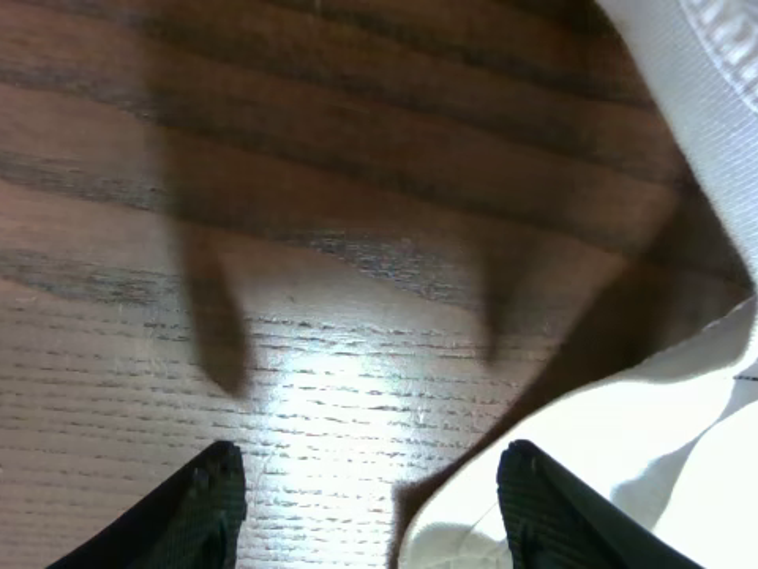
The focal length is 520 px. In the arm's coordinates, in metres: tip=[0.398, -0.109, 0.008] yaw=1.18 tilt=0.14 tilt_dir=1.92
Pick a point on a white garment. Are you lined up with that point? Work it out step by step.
White garment: at (739, 476)
Where the gripper would land: (360, 412)
Gap right in the image: about 0.095 m
Gap up in the image: about -0.023 m
Image right, in the arm's axes = (cos(yaw), sin(yaw)) = (cos(1.18), sin(1.18)) = (0.381, 0.925)
Image up, in the arm's axes = (-sin(yaw), cos(yaw)) = (-0.925, 0.381)
Move = gap right * image right + gap up * image up = 0.095 * (0.381, 0.925) + (-0.023) * (-0.925, 0.381) = (0.057, 0.079) m
Target = tip + move = (0.398, -0.109) + (0.057, 0.079) = (0.455, -0.030) m
Distance to move = sqrt(0.057^2 + 0.079^2) = 0.097 m
Lined up (within 0.02 m)? 0.097 >= 0.02, so no
